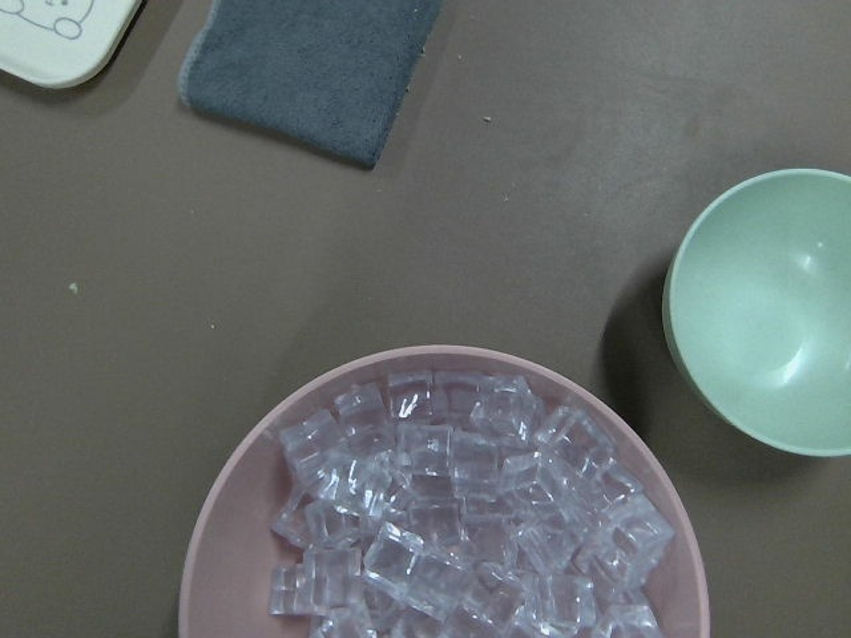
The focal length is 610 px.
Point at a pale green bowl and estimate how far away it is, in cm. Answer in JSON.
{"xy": [758, 285], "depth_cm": 33.9}
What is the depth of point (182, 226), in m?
0.35
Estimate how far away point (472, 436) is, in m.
0.28
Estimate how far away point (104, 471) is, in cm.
33.5
